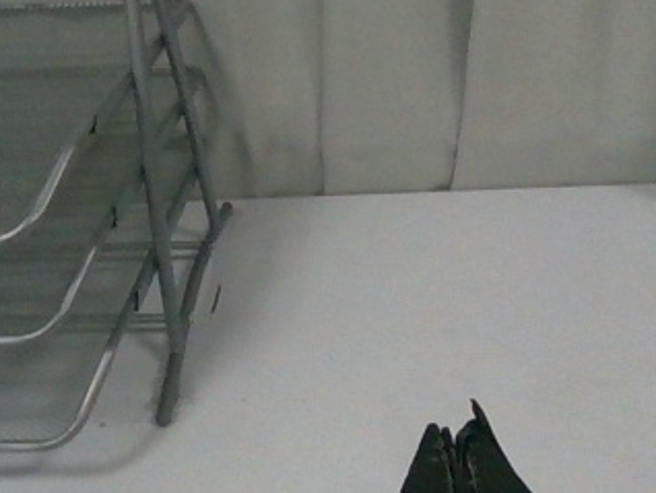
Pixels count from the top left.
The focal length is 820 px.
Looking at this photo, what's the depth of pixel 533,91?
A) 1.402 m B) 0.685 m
B
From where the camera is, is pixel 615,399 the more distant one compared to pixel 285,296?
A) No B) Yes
A
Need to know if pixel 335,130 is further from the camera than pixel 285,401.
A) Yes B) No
A
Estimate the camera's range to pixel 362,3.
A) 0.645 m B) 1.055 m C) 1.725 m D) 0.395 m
A
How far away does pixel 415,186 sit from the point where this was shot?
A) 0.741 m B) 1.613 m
A
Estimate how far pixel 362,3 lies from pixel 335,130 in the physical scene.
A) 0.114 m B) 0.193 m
A
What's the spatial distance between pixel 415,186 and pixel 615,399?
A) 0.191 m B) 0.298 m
B
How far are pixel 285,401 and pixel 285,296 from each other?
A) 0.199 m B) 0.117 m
B
